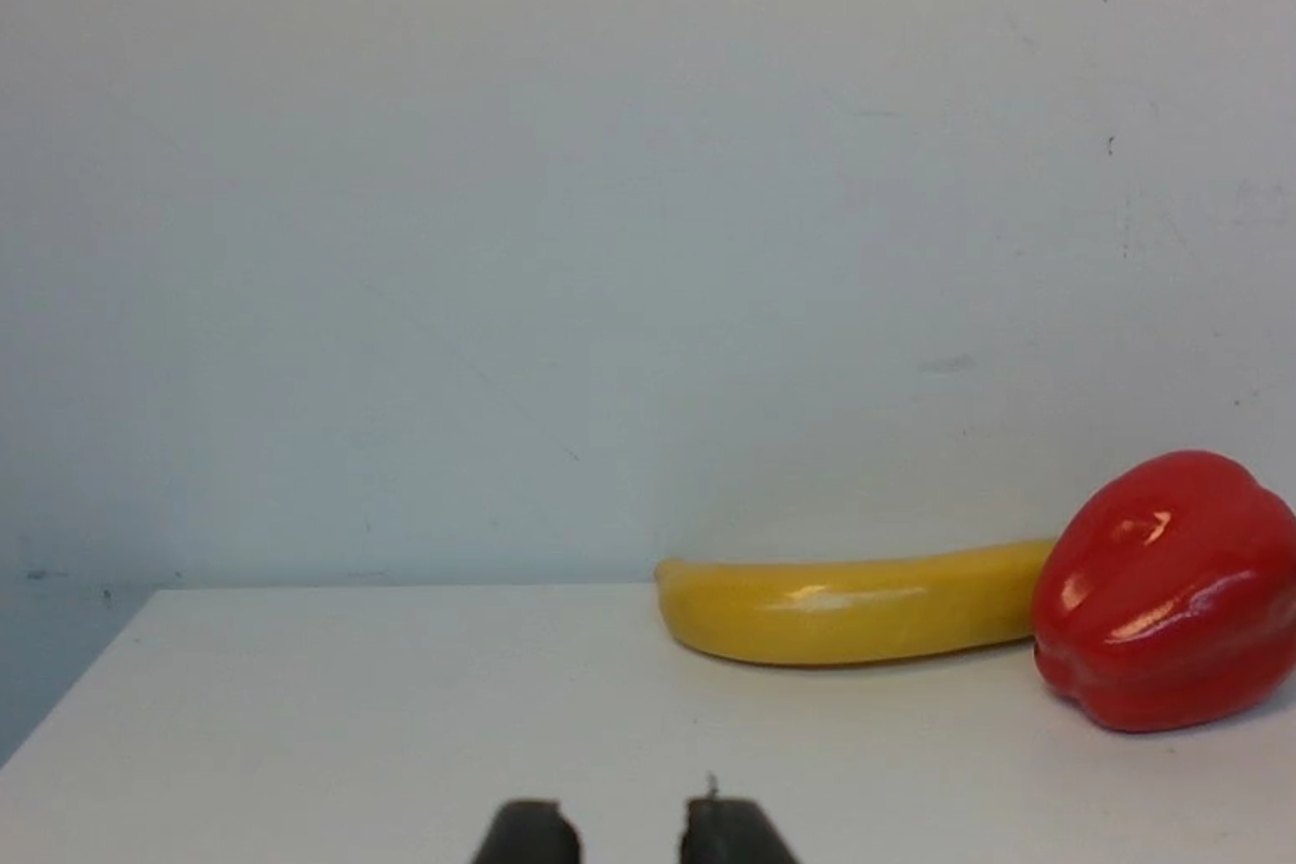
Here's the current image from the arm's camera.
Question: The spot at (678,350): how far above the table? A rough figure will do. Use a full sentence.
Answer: Relative to the table, the height of the spot at (678,350) is 9 centimeters.

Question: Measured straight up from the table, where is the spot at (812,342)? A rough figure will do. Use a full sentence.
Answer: The spot at (812,342) is 9 centimeters above the table.

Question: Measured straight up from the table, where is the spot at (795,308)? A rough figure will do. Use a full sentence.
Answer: The spot at (795,308) is 11 centimeters above the table.

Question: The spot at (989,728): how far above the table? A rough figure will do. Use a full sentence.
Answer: Relative to the table, the height of the spot at (989,728) is 0 centimeters.

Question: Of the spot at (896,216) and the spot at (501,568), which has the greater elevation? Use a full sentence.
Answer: Of the spot at (896,216) and the spot at (501,568), the spot at (896,216) is higher.

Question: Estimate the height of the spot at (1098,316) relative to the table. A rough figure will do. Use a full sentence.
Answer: Measured up from the table, the spot at (1098,316) is at 10 centimeters.

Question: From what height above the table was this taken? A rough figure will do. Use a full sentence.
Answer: The camera is 28 centimeters above the table.

